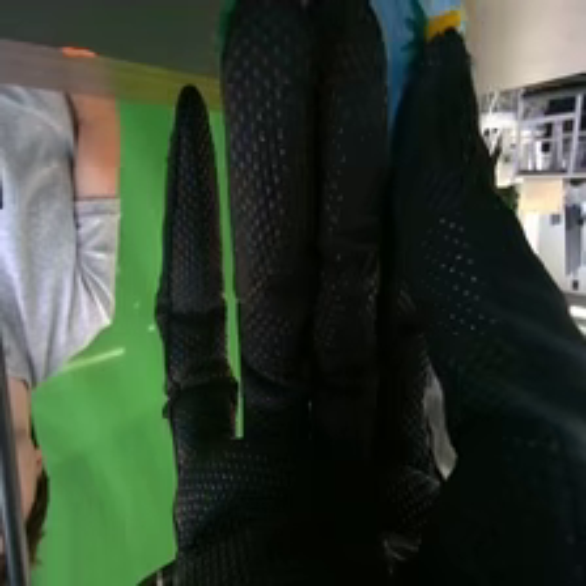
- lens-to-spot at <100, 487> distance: 110.3 cm
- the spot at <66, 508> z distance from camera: 103.2 cm
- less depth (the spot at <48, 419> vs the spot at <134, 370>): The spot at <48, 419>
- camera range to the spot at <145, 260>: 115.9 cm
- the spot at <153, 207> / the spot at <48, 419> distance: 54.1 cm
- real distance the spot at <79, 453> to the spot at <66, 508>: 10.7 cm
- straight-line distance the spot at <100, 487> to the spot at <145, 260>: 50.9 cm
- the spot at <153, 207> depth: 116.4 cm
